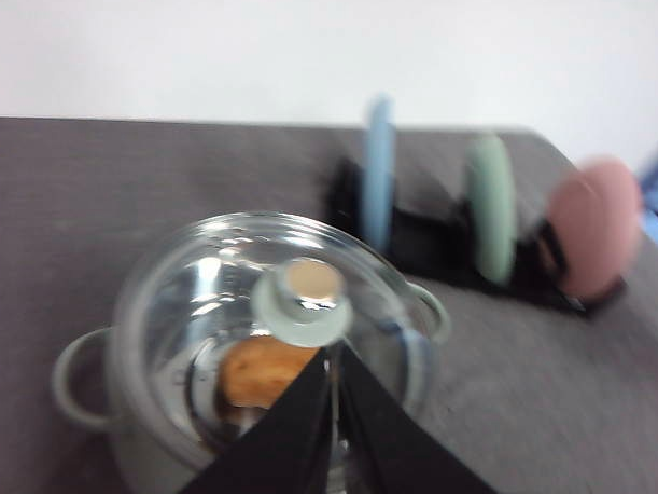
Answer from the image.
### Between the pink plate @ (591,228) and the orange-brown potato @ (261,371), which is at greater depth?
The pink plate

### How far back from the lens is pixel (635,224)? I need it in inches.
22.4in

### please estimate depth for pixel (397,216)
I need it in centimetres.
73.2cm

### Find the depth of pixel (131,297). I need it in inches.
13.9in

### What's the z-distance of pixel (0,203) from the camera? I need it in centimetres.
55.6cm

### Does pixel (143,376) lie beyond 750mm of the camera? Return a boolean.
False

